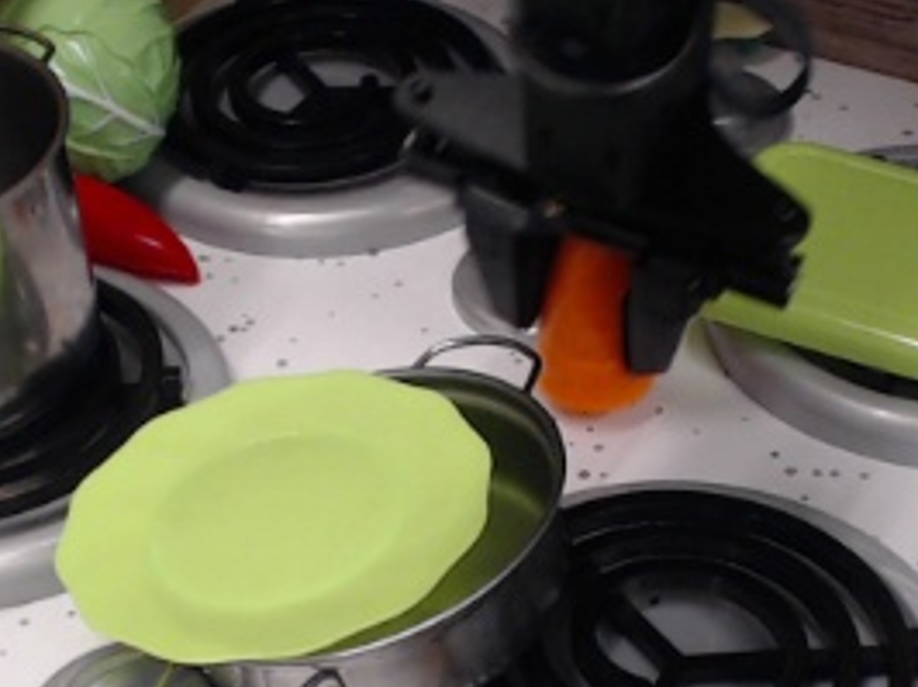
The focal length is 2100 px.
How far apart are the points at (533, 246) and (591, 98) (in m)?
0.07
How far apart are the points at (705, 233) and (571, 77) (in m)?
0.06
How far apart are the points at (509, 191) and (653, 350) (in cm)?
5.3
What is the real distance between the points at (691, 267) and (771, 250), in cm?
1.9
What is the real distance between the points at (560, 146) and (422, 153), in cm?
5.0
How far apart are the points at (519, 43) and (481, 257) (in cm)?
8.2
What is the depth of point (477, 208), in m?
0.50
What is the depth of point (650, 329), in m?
0.51
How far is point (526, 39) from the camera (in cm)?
43.8
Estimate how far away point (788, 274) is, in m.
0.49
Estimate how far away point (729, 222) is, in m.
0.47
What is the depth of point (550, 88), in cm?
45.3
